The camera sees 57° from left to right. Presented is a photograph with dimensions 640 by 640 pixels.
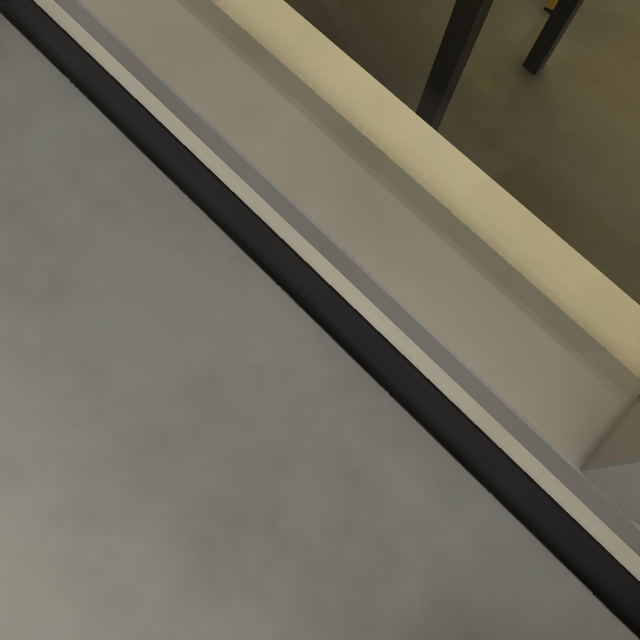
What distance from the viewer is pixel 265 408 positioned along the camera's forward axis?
626mm

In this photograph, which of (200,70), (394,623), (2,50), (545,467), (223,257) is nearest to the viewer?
(545,467)

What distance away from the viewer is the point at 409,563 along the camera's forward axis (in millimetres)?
588

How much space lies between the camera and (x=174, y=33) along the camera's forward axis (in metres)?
0.516

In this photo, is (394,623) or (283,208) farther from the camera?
(394,623)

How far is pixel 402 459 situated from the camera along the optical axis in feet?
2.036

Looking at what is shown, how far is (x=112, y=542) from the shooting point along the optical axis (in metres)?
0.571

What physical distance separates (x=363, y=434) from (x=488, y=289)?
23.6cm

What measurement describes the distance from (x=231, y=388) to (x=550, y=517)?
342 mm

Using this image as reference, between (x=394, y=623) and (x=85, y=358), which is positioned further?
(x=85, y=358)

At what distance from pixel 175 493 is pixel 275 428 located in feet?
0.390

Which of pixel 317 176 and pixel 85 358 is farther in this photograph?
pixel 85 358

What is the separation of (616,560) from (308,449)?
300 mm

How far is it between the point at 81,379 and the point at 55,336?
0.188 ft

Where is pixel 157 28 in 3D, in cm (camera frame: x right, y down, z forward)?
(-14.3, -25.6, 51.6)

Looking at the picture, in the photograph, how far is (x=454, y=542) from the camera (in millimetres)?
598

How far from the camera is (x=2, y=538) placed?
0.564 m

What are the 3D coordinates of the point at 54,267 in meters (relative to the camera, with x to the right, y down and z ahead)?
(-0.297, -0.059, 0.657)

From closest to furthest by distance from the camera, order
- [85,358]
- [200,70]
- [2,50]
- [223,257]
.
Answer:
1. [200,70]
2. [85,358]
3. [223,257]
4. [2,50]

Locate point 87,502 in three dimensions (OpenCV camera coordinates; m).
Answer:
(-0.230, 0.180, 0.581)

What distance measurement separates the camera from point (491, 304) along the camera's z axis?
0.457 meters

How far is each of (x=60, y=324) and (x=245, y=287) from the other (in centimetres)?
20.3

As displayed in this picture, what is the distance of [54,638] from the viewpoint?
0.541 meters
